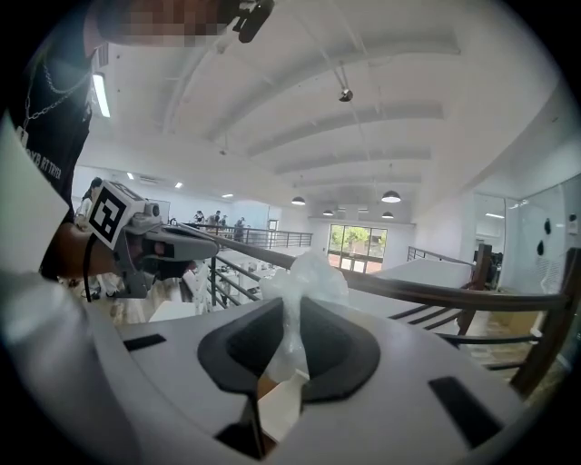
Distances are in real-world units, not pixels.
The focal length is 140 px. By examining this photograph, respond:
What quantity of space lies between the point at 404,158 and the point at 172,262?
4.945 m

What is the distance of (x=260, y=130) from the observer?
10.961 feet

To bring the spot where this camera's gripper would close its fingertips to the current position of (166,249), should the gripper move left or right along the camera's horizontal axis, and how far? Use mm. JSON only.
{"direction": "left", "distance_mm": 162}

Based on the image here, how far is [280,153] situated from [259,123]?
4.693 feet

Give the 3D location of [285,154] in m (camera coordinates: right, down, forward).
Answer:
(-0.219, -2.704, 4.499)

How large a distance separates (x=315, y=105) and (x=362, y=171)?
10.111 feet

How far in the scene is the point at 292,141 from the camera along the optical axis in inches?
137.40

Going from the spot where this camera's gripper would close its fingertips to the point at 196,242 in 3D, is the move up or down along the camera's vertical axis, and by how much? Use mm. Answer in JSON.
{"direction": "up", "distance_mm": 37}

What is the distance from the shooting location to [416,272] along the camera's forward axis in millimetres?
1425

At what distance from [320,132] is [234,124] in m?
2.136

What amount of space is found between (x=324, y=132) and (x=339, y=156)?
4.470 feet

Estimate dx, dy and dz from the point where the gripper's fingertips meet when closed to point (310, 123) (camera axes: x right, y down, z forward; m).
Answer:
(0.491, -2.770, 2.805)

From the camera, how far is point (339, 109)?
2.323 m

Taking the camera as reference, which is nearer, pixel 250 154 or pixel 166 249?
pixel 166 249

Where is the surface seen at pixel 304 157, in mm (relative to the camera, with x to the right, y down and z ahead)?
(465, -2649, 4589)

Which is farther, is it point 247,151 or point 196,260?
point 247,151

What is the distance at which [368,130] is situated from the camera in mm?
2664

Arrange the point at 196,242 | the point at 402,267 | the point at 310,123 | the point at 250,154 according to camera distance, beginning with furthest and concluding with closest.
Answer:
1. the point at 250,154
2. the point at 310,123
3. the point at 402,267
4. the point at 196,242

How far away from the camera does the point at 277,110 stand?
2.550m

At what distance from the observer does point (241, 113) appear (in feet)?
8.175

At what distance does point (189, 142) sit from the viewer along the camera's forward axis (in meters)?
3.303

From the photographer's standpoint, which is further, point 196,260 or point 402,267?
point 402,267

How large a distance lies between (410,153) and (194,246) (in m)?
4.987

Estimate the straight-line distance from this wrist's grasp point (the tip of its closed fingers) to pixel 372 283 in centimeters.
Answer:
58.9

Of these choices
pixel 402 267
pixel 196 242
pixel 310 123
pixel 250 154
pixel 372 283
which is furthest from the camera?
pixel 250 154

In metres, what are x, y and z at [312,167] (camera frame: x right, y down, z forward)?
(0.776, -2.336, 4.753)

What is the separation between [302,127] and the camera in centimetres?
312.2
